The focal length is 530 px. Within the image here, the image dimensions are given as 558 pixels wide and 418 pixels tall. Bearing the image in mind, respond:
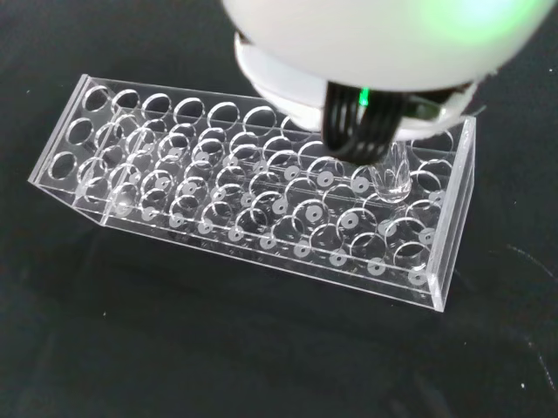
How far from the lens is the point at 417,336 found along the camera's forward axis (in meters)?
0.29

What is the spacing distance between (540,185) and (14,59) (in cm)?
45.7

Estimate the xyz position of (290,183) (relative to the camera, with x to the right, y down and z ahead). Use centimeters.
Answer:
(0.6, -1.7, 33.6)

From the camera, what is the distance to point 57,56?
48.1 centimetres

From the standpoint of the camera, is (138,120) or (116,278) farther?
(116,278)

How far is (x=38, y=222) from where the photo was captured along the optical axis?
0.41 metres

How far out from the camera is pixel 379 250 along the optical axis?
314 millimetres

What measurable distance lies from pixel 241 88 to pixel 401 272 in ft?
0.61

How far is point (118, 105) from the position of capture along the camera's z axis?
0.34 meters

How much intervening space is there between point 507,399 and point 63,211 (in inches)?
12.80

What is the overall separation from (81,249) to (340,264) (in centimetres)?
19.2

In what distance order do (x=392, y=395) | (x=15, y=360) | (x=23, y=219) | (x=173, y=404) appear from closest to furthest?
(x=392, y=395), (x=173, y=404), (x=15, y=360), (x=23, y=219)

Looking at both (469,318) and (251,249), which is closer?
(469,318)

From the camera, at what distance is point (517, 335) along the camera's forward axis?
0.914 ft

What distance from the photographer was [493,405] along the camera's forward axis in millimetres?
270

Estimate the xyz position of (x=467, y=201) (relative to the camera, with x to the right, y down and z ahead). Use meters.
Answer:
(0.109, -0.005, 0.313)

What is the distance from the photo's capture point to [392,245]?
1.022 ft

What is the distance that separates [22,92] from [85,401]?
285 millimetres

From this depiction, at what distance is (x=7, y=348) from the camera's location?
0.37 metres

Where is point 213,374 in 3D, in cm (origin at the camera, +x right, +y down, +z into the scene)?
(-4.1, 9.9, 32.1)

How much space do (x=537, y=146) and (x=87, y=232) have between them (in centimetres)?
30.6

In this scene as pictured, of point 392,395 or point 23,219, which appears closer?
point 392,395

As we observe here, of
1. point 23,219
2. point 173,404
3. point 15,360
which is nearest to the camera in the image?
point 173,404
